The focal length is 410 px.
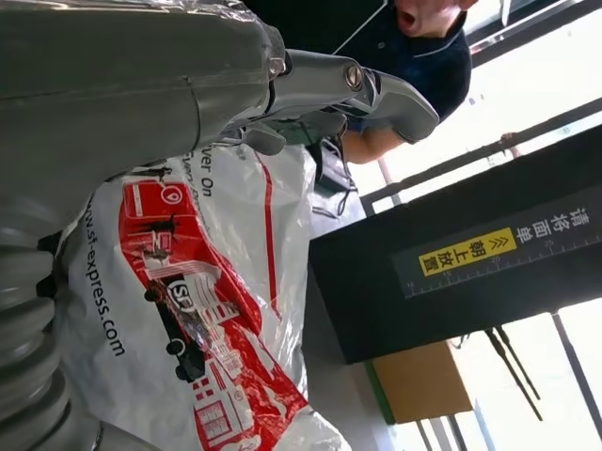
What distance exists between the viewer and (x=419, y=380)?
1.641ft

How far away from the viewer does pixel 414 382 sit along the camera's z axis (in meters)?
0.50

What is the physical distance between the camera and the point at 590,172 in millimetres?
308

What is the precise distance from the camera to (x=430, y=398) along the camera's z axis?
499mm

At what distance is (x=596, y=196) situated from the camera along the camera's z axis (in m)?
0.31
